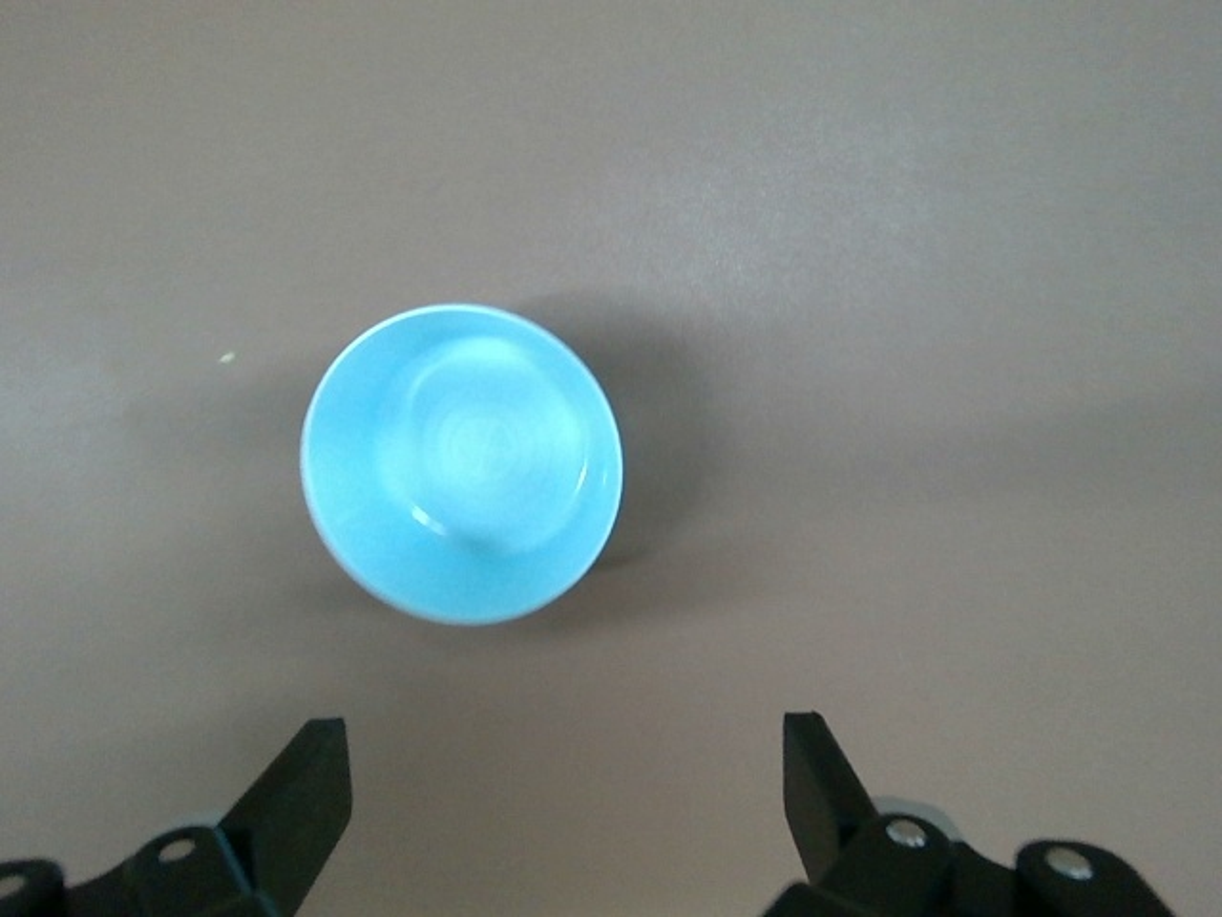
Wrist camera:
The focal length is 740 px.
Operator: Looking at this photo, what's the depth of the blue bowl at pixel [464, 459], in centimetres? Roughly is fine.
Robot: It's roughly 32 cm from the lens.
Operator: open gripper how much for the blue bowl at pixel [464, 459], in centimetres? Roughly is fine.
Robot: Best guess: 12 cm.
